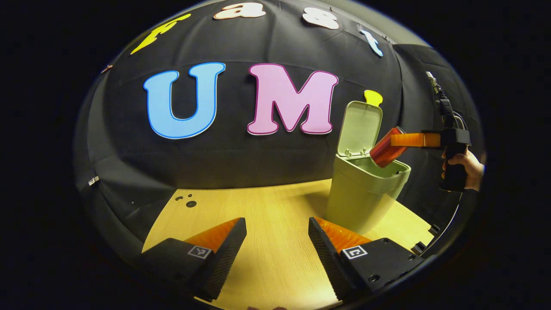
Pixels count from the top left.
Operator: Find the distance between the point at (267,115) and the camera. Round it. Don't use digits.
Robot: Forty-three centimetres.
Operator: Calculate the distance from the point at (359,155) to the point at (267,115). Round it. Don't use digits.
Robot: Thirty-five centimetres.
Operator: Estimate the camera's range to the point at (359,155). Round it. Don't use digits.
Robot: Forty-one centimetres.
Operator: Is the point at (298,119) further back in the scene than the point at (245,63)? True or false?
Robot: True.
